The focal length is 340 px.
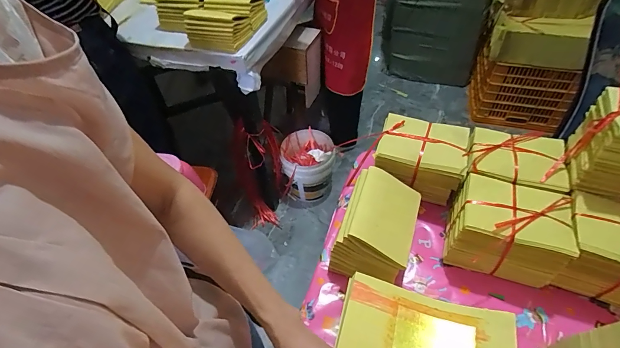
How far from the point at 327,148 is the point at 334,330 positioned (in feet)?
3.55

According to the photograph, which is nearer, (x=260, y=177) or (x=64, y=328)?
(x=64, y=328)

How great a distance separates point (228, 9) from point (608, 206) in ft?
3.32

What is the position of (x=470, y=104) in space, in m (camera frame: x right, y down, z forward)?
(0.891, -0.384, 1.859)

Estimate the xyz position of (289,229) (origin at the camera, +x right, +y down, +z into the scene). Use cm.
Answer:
(-9.4, 25.7, 154.7)

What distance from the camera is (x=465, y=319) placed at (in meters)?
0.48

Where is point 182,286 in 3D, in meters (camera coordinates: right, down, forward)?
(-0.119, 0.106, 0.314)

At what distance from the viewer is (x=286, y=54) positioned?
1425mm

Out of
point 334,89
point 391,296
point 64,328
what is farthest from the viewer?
point 334,89

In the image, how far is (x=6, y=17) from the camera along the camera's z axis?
0.649 feet

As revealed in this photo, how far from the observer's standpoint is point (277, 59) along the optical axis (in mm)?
1455

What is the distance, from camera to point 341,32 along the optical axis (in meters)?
1.50

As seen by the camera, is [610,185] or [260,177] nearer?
[610,185]

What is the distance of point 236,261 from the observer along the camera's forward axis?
0.40 meters

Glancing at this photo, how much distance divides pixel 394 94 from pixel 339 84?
59.0 centimetres

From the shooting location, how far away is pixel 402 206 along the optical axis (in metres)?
0.58

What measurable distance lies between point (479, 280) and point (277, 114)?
2.09 meters

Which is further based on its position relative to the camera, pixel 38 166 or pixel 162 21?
pixel 162 21

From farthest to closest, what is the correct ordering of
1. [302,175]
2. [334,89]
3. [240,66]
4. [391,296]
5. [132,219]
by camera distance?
[334,89] → [302,175] → [240,66] → [391,296] → [132,219]

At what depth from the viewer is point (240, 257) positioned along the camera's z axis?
40.5cm

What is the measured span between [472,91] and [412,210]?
1.65 metres

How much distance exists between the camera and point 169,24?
3.463 feet

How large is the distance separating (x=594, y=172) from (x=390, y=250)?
341 mm
